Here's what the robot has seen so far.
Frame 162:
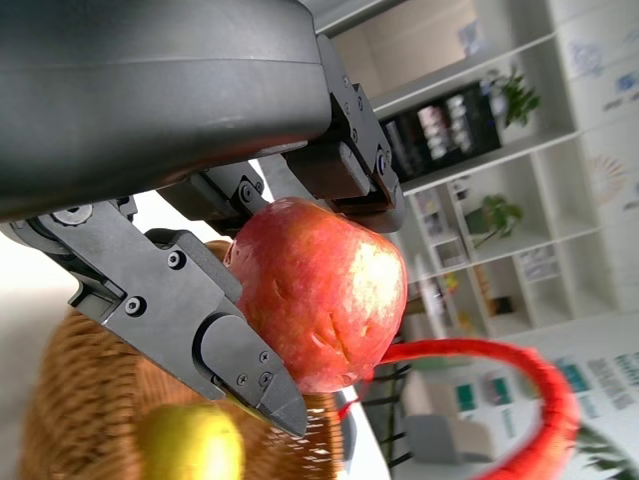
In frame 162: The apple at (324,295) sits 13 cm from the camera.
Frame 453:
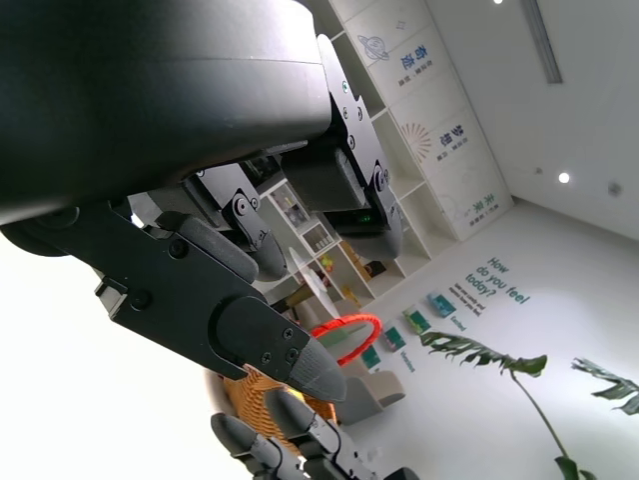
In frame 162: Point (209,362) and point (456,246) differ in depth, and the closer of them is point (209,362).
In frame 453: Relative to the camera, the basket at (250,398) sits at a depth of 49 cm.
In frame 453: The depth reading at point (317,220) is 375 cm.
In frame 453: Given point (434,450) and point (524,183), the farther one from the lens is point (524,183).
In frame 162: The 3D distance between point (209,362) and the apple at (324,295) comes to 4 cm.
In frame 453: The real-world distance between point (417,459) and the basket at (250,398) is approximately 255 cm.
